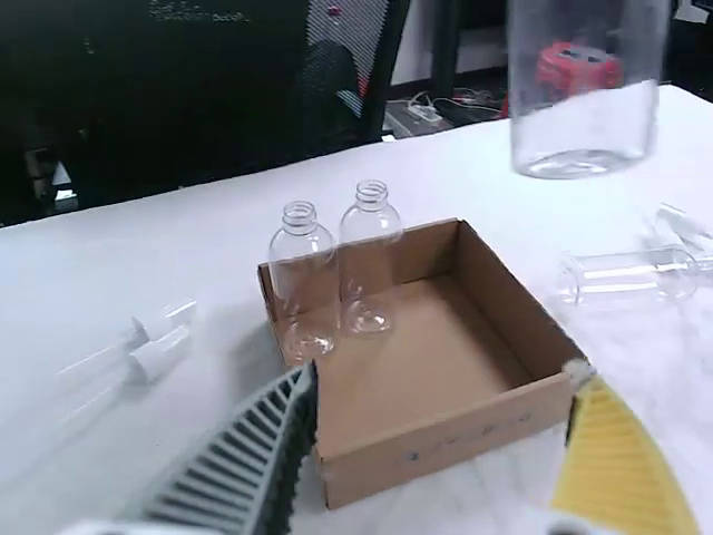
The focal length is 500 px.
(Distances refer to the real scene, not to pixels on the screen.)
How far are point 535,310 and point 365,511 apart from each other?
0.615 ft

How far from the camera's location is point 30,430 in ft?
1.21

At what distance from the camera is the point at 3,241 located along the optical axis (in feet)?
1.77

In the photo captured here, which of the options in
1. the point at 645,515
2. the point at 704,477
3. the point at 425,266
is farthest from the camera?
the point at 425,266

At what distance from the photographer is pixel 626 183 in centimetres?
58.0

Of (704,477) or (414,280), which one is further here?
(414,280)

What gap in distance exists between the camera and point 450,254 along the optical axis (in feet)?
1.55

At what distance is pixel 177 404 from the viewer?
14.86 inches

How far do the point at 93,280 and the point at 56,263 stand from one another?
0.182 ft

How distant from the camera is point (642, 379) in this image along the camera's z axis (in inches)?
14.94

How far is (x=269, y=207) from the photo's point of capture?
0.56 metres

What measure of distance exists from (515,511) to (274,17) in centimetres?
58.3

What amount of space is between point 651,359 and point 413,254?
0.21 metres

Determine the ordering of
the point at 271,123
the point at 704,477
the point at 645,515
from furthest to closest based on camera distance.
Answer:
the point at 271,123, the point at 704,477, the point at 645,515

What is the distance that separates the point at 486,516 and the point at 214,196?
17.19 inches

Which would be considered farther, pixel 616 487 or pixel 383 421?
pixel 383 421

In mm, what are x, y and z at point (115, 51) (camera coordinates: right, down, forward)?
(-277, -250, 579)

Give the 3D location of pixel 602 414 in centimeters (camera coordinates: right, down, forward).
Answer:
(5.4, 3.1, 11.1)

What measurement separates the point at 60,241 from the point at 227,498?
542 millimetres

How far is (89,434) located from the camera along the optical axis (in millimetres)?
363

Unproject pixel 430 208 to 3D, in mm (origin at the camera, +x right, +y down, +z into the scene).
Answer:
(83, -69, 567)

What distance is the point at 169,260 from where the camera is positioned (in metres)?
0.50

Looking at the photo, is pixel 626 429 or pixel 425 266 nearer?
pixel 626 429
